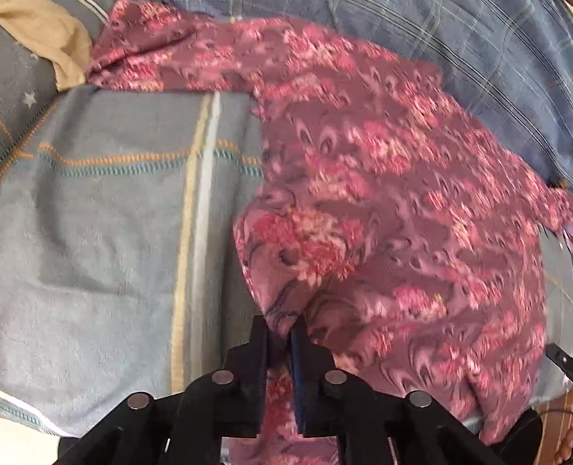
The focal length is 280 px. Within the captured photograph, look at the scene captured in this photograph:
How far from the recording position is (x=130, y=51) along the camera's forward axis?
192mm

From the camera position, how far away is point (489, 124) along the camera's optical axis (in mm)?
390

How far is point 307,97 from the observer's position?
0.20m

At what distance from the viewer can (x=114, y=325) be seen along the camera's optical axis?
0.12 metres

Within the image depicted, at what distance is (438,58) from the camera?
326 mm

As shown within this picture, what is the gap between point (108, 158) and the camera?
155 millimetres

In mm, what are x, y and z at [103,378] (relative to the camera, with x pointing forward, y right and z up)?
(102, -92, -72)

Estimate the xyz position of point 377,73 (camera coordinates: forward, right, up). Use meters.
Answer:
(0.249, 0.097, 0.172)

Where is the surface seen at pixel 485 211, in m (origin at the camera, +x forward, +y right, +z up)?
(0.249, 0.222, 0.028)

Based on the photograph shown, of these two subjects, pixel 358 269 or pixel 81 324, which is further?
pixel 358 269

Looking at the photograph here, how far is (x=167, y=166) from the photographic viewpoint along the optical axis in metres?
0.16

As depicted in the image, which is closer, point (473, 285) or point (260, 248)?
point (260, 248)

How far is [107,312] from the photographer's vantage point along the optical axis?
117mm

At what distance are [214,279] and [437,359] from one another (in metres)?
0.15

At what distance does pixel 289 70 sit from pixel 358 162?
0.10 meters

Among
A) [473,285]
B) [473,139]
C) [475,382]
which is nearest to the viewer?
[475,382]

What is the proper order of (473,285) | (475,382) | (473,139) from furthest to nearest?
(473,139), (473,285), (475,382)

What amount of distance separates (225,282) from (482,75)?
51.1 centimetres

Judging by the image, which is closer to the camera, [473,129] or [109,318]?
[109,318]

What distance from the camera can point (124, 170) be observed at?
6.11 inches

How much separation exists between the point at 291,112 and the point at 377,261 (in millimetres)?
124

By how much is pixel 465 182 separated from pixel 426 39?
0.25m
